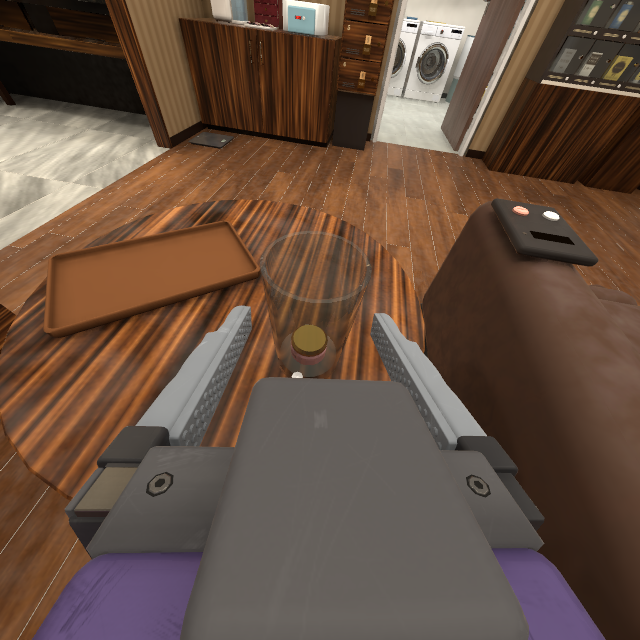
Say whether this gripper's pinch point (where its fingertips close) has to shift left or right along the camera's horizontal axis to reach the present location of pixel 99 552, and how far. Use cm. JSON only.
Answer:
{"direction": "left", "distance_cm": 3.1}

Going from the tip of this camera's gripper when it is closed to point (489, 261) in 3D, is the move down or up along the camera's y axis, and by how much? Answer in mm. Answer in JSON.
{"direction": "up", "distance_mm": 100}

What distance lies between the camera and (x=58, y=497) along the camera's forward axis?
63.4 cm

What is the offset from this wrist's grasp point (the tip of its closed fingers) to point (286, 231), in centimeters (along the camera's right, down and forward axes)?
(-4.4, -13.0, 19.5)

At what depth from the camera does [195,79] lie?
2124 mm

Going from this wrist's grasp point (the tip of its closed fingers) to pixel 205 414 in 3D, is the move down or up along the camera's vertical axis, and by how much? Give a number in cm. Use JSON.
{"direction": "down", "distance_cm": 3.4}

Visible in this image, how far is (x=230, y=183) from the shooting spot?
5.841 ft

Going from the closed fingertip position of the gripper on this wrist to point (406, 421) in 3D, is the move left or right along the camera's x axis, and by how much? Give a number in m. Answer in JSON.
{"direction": "right", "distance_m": 0.019}

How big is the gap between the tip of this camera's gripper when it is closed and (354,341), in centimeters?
9.5

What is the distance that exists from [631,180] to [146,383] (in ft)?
12.575

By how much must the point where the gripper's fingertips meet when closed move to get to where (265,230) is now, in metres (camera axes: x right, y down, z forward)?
(-0.074, -0.130, 0.192)

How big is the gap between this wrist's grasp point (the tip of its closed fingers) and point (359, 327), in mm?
106

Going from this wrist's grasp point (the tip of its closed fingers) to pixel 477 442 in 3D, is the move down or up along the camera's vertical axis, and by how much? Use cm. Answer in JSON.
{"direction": "down", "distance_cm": 3.7}

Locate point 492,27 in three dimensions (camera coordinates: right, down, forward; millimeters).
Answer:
(1559, -2644, 2256)

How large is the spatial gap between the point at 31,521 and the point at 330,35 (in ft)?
10.977

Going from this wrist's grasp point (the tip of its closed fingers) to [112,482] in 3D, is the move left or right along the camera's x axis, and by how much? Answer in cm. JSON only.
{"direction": "left", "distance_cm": 4.3}

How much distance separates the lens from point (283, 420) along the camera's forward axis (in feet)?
0.131

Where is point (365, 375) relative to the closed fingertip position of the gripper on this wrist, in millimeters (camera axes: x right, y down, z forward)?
(47, 50, 61)

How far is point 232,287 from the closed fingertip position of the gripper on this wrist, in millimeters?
154

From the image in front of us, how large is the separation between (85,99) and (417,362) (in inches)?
162.46
